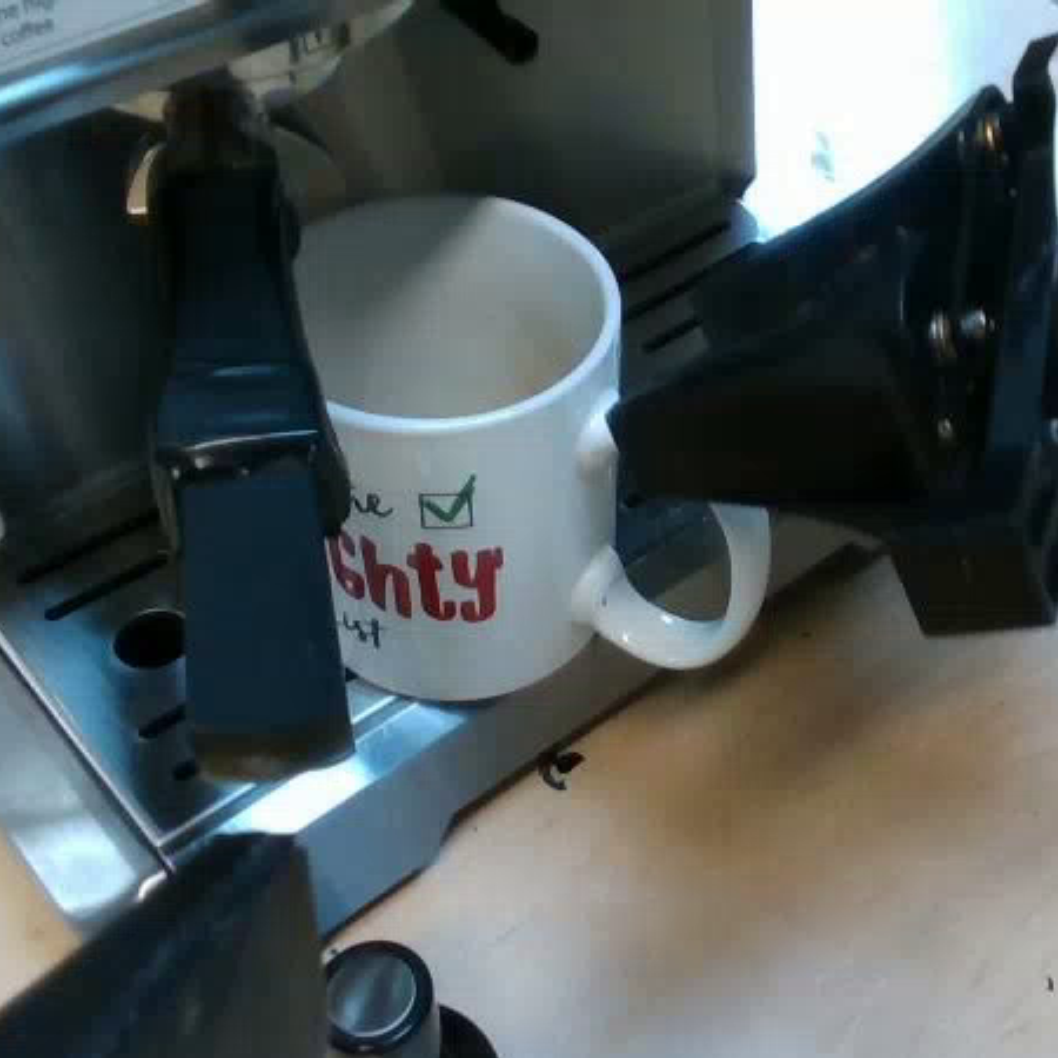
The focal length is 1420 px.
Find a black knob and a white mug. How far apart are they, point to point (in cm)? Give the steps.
Black knob: pixel (386, 1023), depth ≈ 28.6 cm
White mug: pixel (469, 447), depth ≈ 28.5 cm
Offset in the image plane ≈ 11.6 cm
Depth offset = 28.6 - 28.5 = 0.1 cm
Total distance = √(offset in the image plane² + depth offset²) = √(11.6² + 0.1²) = 11.6 cm
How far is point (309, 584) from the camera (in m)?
0.20
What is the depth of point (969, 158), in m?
0.24
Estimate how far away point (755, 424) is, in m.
0.25
